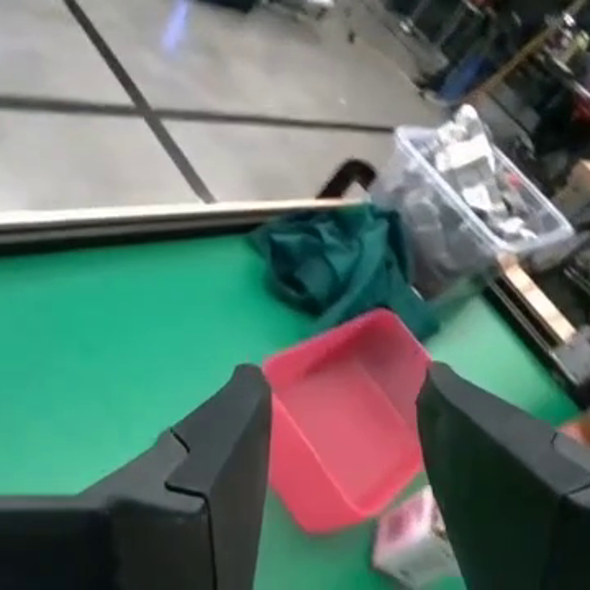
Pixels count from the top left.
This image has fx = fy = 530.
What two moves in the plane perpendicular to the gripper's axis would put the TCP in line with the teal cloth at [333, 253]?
right: 2.8 cm; down: 8.1 cm

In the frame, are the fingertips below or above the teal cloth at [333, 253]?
below

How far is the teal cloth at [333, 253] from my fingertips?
about 42.3 cm

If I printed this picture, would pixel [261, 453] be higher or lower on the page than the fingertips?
lower

